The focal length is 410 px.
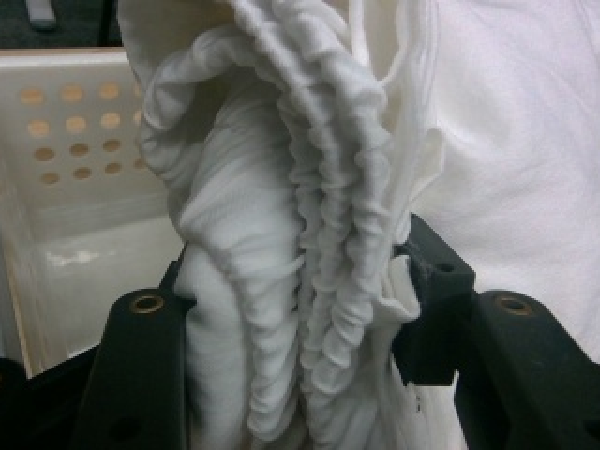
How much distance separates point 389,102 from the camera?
0.227ft

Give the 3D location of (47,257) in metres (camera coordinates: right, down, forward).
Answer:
(-0.123, 0.016, 0.188)

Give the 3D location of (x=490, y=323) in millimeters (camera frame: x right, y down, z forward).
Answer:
(31, 16, 69)

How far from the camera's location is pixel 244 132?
0.260 ft

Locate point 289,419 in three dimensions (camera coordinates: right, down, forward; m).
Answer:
(-0.002, 0.038, 0.080)

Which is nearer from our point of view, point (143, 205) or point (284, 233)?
point (284, 233)

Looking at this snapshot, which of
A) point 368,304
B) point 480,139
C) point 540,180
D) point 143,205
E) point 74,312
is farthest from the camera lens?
point 143,205

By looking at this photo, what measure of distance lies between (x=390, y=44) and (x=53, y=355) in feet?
0.570

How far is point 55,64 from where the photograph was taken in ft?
0.493

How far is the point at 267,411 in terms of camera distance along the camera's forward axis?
3.01 inches

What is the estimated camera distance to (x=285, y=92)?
69mm

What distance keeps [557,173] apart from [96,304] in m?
0.193

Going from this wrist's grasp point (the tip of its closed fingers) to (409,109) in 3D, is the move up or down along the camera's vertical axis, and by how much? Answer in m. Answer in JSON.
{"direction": "up", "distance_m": 0.027}

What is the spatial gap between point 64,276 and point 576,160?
216 millimetres

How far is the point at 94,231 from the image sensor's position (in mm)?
204

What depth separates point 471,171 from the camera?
11.1cm

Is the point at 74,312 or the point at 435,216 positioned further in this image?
the point at 74,312

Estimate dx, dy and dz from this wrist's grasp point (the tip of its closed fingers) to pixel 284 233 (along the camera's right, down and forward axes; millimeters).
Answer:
(-4, -6, -37)

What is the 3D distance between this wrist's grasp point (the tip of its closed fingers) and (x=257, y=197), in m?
0.040

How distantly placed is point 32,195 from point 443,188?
18.2cm

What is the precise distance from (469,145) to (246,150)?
0.065 meters

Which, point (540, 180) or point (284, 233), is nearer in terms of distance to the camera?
point (284, 233)

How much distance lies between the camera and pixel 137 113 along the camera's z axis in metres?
0.185

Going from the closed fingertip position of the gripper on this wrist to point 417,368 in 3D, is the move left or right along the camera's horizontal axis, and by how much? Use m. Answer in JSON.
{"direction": "right", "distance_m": 0.022}

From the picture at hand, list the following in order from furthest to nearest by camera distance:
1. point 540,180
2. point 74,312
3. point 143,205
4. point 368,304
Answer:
point 143,205 > point 74,312 > point 540,180 > point 368,304

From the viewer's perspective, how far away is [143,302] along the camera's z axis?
74 millimetres

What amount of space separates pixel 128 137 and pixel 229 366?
15.2cm
